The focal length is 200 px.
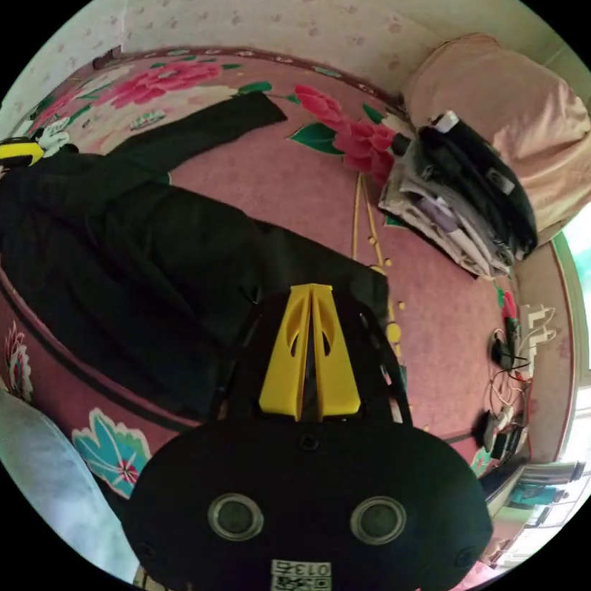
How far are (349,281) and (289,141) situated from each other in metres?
0.46

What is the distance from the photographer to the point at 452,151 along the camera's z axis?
0.27 metres

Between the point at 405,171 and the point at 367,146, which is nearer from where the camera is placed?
the point at 405,171

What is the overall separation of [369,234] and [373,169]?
0.30 metres

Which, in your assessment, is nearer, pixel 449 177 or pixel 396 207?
pixel 449 177

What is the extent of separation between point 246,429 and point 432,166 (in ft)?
1.76

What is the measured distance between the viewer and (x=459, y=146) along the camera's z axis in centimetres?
26.0

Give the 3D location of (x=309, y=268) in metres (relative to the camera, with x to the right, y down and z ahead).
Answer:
(0.025, -0.047, 0.345)

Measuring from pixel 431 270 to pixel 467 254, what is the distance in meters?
0.14

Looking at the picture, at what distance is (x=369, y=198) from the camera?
49.4cm

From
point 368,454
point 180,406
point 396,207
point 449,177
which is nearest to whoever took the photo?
point 368,454

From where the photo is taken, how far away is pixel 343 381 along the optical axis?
6.7 centimetres

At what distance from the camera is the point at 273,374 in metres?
0.07

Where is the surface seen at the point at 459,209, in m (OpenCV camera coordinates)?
(0.405, -0.210, 0.365)

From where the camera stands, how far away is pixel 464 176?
0.30 m

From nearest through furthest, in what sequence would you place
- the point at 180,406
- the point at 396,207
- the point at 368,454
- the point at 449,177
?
the point at 368,454 < the point at 180,406 < the point at 449,177 < the point at 396,207

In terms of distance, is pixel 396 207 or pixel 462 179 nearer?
pixel 462 179

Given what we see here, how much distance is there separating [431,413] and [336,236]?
469mm

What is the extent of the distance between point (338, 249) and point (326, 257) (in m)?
0.07

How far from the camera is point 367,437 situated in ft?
0.15

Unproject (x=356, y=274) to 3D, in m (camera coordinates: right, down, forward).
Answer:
(0.110, -0.037, 0.351)

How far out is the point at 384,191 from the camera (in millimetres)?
473

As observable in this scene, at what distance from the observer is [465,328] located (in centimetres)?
45.1
